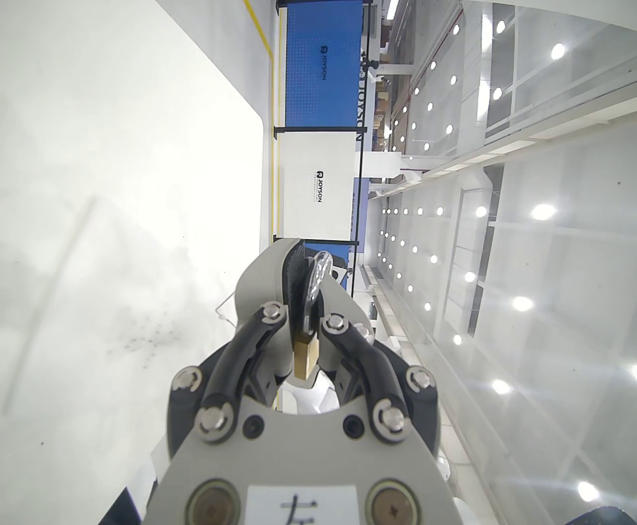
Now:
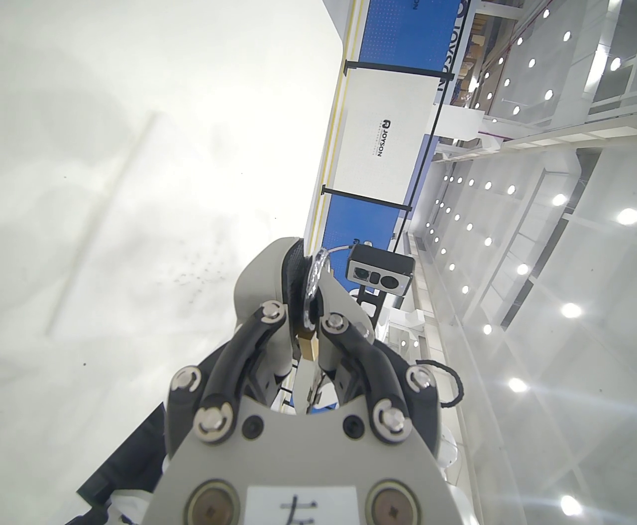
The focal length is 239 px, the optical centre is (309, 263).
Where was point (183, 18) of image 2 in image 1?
[113, 120]
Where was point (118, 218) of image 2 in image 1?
[64, 291]
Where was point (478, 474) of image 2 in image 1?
[494, 489]
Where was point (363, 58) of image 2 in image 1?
[288, 123]
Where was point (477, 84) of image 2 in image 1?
[390, 131]
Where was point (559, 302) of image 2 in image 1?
[510, 298]
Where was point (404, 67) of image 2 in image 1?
[325, 127]
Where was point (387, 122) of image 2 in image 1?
[320, 173]
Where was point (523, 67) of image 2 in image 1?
[424, 111]
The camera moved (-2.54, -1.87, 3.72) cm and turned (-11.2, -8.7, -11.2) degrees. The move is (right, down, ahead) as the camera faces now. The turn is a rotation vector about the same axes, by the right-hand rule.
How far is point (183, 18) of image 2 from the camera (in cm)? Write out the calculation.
In image 1: (113, 120)
Lens distortion: too large to triangulate
Estimated depth ~ 17.7 cm
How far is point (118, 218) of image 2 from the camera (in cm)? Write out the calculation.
In image 1: (64, 291)
Lens distortion: too large to triangulate
Estimated depth ~ 18.8 cm
